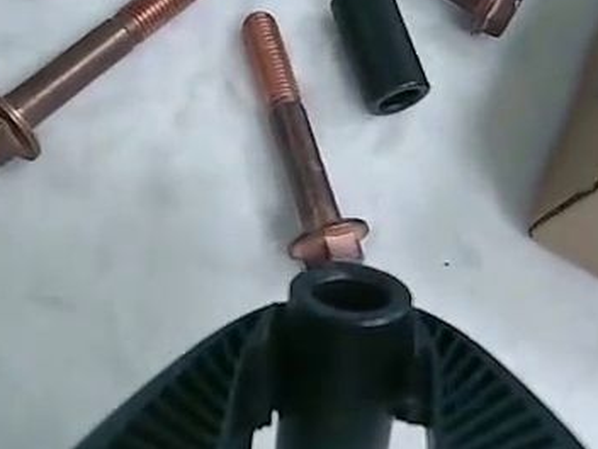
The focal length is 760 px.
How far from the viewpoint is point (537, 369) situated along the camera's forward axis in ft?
0.650

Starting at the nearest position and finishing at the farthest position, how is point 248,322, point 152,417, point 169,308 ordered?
1. point 152,417
2. point 248,322
3. point 169,308

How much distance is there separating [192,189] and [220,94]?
2.9 cm

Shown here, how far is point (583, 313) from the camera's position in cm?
20.6

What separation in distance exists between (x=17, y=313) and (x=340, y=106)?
3.83 inches

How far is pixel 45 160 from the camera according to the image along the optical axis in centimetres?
19.5

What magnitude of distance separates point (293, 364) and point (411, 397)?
0.020 meters

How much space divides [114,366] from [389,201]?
8.1 centimetres

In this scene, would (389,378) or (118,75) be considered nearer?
(389,378)

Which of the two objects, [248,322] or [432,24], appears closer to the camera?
[248,322]

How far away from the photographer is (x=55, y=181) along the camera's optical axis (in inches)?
7.63

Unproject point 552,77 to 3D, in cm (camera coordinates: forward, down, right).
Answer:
(23.1, -4.6, 7.9)

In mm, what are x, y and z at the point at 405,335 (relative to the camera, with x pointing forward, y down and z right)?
(121, 18, 17)

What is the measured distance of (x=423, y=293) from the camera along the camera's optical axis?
0.200m

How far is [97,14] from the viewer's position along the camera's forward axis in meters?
0.211

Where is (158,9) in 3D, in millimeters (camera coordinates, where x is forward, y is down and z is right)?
(204, -56, -36)

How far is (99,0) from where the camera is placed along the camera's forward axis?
212 millimetres

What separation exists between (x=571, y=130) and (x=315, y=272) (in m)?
0.117

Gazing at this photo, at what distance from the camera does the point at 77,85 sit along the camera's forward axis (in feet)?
0.635

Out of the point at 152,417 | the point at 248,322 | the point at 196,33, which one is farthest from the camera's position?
the point at 196,33

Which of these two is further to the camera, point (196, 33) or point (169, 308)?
point (196, 33)

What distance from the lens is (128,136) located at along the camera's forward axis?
201 millimetres
